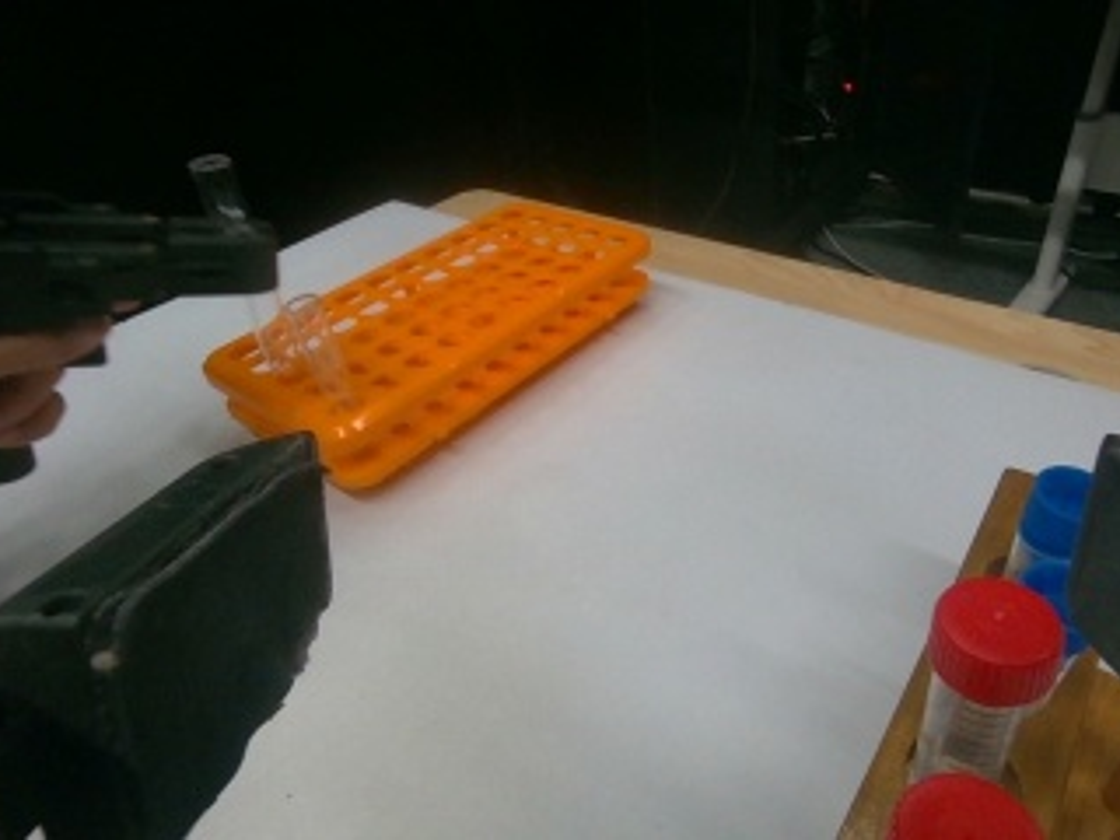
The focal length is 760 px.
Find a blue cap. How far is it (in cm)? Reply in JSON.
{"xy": [1058, 491], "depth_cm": 16.3}
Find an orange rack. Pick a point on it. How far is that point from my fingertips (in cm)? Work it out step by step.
Where the fingertips would meet: pixel (678, 463), depth ≈ 11.2 cm
Orange rack: pixel (456, 320), depth ≈ 40.5 cm
Ahead = object depth − fingertip depth = 40.5 − 11.2 = 29.3 cm
Right of the fingertips ≈ -9.5 cm
Down from the fingertips ≈ -5.9 cm
Total distance = √(ahead² + right² + down²) = √(29.3² + (-9.5)² + (-5.9)²) = 31.4 cm
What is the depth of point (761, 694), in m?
0.268
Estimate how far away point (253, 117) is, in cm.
114.6
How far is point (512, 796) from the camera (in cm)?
24.6
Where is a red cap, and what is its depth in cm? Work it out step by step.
Pixel: (999, 624)
Opposite edges: (995, 579), (995, 705)
Apparent size = 705 − 579 = 126 px
Actual size ≈ 2.1 cm
Depth = focal length × actual size / apparent size = 760 × 2.1 / 126 = 12.7 cm
